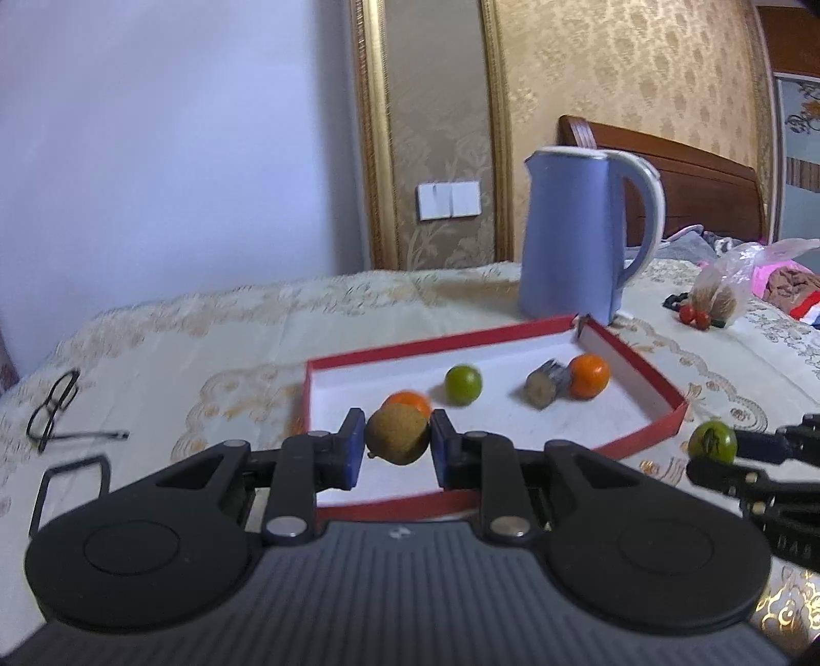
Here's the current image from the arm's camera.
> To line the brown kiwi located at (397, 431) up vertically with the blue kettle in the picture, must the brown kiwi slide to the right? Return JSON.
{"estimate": "yes"}
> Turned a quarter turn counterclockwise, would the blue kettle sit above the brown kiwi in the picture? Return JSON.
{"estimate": "yes"}
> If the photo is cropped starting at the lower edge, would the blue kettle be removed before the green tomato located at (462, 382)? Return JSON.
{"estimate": "no"}
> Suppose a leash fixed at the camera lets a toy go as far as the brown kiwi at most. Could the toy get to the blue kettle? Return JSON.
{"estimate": "no"}
